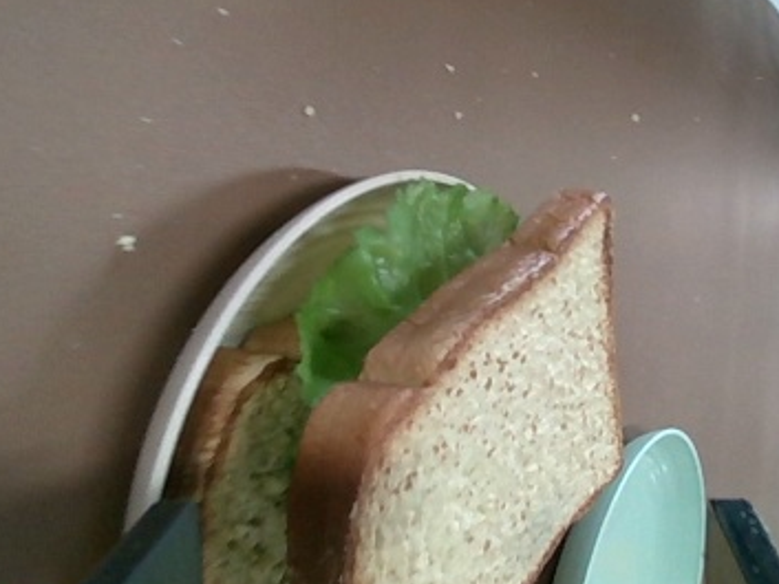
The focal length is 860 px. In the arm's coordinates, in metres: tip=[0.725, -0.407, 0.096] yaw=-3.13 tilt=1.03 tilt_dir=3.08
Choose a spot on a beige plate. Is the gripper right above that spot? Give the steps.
Beige plate: pixel (285, 267)
Going straight down, the gripper lands at: (162, 425)
Offset right in the image: about 0.043 m
Offset up in the image: about 0.030 m
Image right, in the arm's axes = (cos(yaw), sin(yaw)) = (cos(-3.13), sin(-3.13)) = (-1.000, -0.012)
Image up, in the arm's axes = (-sin(yaw), cos(yaw)) = (0.012, -1.000)
Move = offset right * image right + offset up * image up = 0.043 * (-1.000, -0.012) + 0.030 * (0.012, -1.000) = (-0.043, -0.031) m
Target = tip + move = (0.725, -0.407) + (-0.043, -0.031) = (0.682, -0.438) m
Distance to move = sqrt((-0.043)^2 + (-0.031)^2) = 0.053 m
Lined up (within 0.02 m)? 0.053 >= 0.02, so no
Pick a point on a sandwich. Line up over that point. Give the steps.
Sandwich: pixel (387, 461)
Going straight down, the gripper lands at: (162, 425)
Offset right in the image: about 0.014 m
Offset up in the image: about -0.001 m
Image right, in the arm's axes = (cos(yaw), sin(yaw)) = (cos(-3.13), sin(-3.13)) = (-1.000, -0.012)
Image up, in the arm's axes = (-sin(yaw), cos(yaw)) = (0.012, -1.000)
Move = offset right * image right + offset up * image up = 0.014 * (-1.000, -0.012) + (-0.001) * (0.012, -1.000) = (-0.014, 0.001) m
Target = tip + move = (0.725, -0.407) + (-0.014, 0.001) = (0.711, -0.406) m
Distance to move = sqrt((-0.014)^2 + 0.001^2) = 0.014 m
Already lined up (within 0.02 m)? 0.014 < 0.02, so yes
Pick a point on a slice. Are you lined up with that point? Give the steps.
Slice: pixel (451, 466)
Going straight down, the gripper lands at: (162, 425)
Offset right in the image: about 0.038 m
Offset up in the image: about -0.012 m
Image right, in the arm's axes = (cos(yaw), sin(yaw)) = (cos(-3.13), sin(-3.13)) = (-1.000, -0.012)
Image up, in the arm's axes = (-sin(yaw), cos(yaw)) = (0.012, -1.000)
Move = offset right * image right + offset up * image up = 0.038 * (-1.000, -0.012) + (-0.012) * (0.012, -1.000) = (-0.038, 0.012) m
Target = tip + move = (0.725, -0.407) + (-0.038, 0.012) = (0.687, -0.395) m
Distance to move = sqrt((-0.038)^2 + 0.012^2) = 0.040 m
Lined up (within 0.02 m)? 0.040 >= 0.02, so no
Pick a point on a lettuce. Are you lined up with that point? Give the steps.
Lettuce: pixel (442, 228)
Going straight down, the gripper lands at: (162, 425)
Offset right in the image: about 0.095 m
Offset up in the image: about 0.034 m
Image right, in the arm's axes = (cos(yaw), sin(yaw)) = (cos(-3.13), sin(-3.13)) = (-1.000, -0.012)
Image up, in the arm's axes = (-sin(yaw), cos(yaw)) = (0.012, -1.000)
Move = offset right * image right + offset up * image up = 0.095 * (-1.000, -0.012) + 0.034 * (0.012, -1.000) = (-0.095, -0.035) m
Target = tip + move = (0.725, -0.407) + (-0.095, -0.035) = (0.630, -0.442) m
Distance to move = sqrt((-0.095)^2 + (-0.035)^2) = 0.101 m
Lined up (within 0.02 m)? 0.101 >= 0.02, so no
